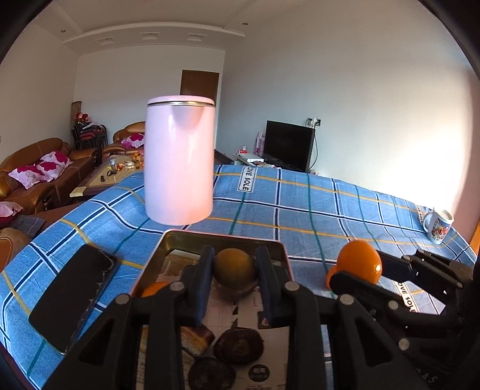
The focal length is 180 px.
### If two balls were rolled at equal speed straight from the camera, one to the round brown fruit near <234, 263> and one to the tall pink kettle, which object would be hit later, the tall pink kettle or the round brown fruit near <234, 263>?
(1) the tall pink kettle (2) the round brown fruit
1

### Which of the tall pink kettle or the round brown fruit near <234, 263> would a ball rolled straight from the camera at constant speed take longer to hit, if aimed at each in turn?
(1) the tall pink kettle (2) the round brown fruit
1

